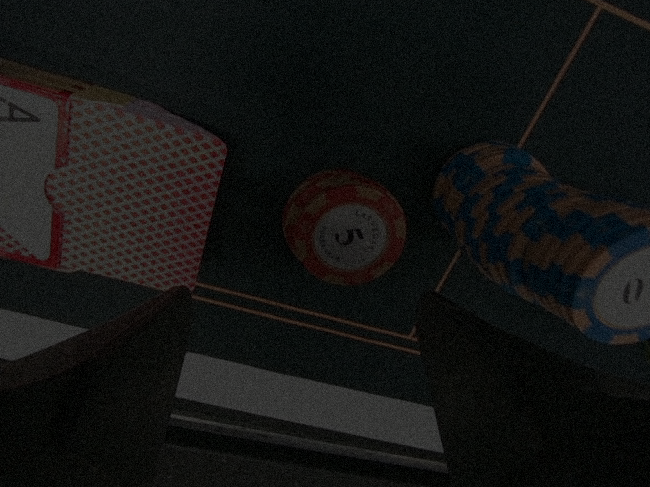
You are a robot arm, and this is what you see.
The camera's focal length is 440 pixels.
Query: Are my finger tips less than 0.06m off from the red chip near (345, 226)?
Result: Yep.
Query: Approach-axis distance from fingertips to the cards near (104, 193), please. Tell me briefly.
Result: Around 0.026m to go.
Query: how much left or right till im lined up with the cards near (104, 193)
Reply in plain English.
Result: 0.068m to the left to line up with the cards near (104, 193).
